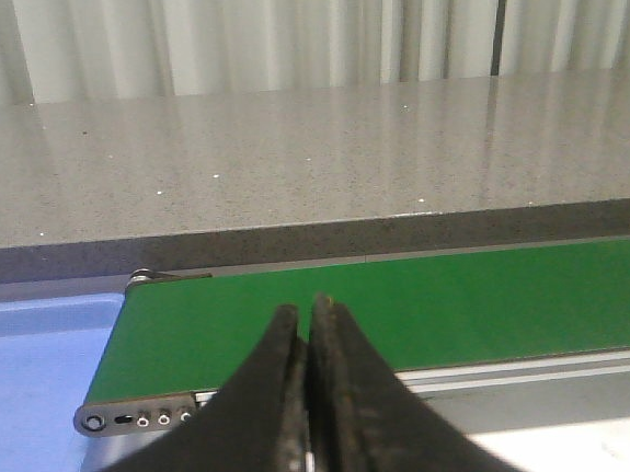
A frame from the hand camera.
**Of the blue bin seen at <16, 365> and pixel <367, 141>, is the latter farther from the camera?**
Yep

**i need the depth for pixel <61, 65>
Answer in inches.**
The camera is 41.1 inches from pixel <61, 65>.

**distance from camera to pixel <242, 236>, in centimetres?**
It's about 54.5 centimetres away.

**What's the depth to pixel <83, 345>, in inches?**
I'd estimate 21.0 inches.

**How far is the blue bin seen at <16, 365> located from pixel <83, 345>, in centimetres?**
Looks like 6.0 centimetres.

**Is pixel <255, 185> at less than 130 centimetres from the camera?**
Yep

